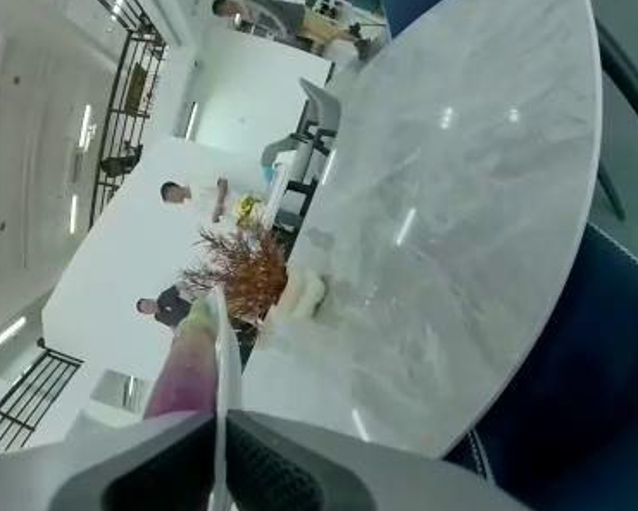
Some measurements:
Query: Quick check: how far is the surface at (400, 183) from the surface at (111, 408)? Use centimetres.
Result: 483.9 cm
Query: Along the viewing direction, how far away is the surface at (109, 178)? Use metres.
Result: 4.065 m
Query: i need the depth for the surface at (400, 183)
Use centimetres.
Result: 40.9 cm
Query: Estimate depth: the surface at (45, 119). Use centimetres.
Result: 365.1 cm
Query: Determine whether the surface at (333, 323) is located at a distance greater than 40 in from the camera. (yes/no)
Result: No
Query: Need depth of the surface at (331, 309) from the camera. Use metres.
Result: 0.479 m
